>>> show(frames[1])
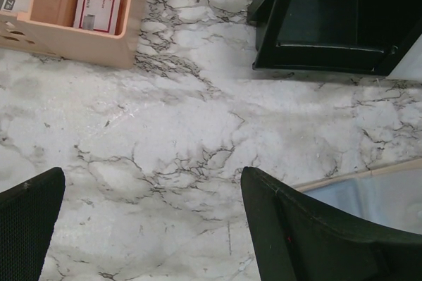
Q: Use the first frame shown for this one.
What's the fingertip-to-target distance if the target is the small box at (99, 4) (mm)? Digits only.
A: 187
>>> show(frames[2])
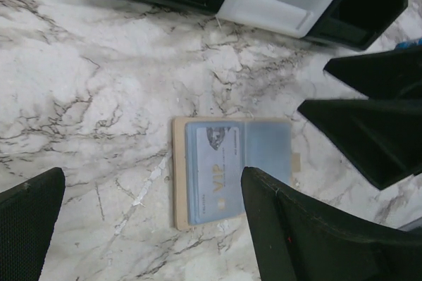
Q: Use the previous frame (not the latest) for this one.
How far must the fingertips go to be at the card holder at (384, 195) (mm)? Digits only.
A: 246
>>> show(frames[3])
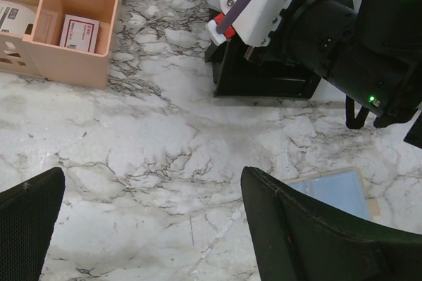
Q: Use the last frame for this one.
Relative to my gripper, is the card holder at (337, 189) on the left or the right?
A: right
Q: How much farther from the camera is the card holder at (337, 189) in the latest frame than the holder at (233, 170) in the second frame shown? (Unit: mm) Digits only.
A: 50
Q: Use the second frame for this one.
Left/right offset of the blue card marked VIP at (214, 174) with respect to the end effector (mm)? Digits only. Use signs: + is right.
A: 53
